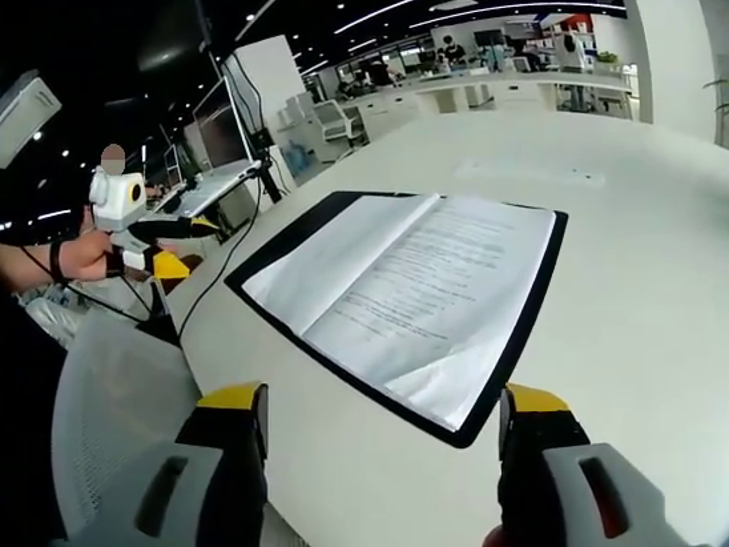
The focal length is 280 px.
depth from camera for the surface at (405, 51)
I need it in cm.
roughly 426.8 centimetres
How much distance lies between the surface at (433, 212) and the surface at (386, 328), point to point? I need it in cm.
roughly 20.2 centimetres
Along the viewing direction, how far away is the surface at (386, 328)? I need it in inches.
roughly 10.2 inches
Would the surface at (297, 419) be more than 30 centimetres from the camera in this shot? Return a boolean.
false
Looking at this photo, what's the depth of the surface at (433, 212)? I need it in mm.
roughly 385 millimetres
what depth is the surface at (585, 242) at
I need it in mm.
roughly 251 millimetres
